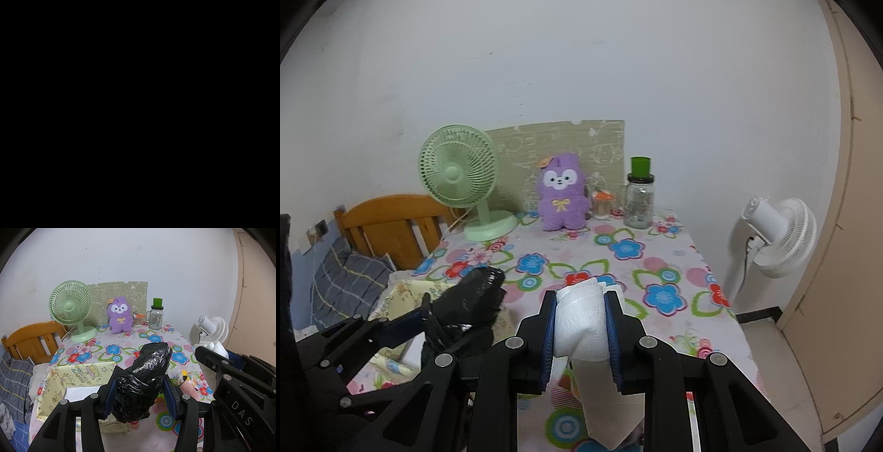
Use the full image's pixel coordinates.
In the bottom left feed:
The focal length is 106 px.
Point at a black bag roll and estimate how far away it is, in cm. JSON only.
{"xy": [145, 374], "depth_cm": 10.5}
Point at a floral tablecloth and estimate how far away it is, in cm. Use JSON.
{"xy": [155, 338], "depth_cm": 54.6}
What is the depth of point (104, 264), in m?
0.45
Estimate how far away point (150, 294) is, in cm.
63.1
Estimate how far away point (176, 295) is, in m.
0.66
